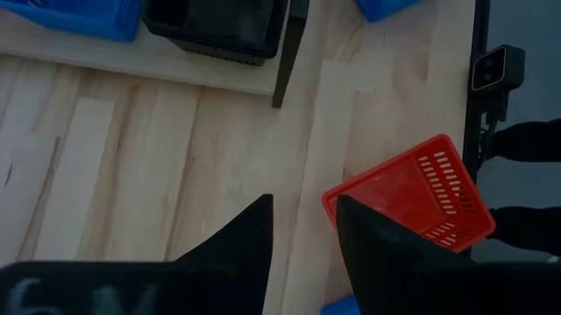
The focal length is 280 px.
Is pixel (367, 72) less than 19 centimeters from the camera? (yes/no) No
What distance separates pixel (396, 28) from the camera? Around 37.1 centimeters
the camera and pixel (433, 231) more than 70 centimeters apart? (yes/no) No
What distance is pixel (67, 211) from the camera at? Around 30.5 centimeters
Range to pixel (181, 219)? Around 31.5 centimeters
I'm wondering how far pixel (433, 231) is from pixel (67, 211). Around 41.4 centimeters
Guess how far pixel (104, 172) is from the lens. Around 31.3 centimeters
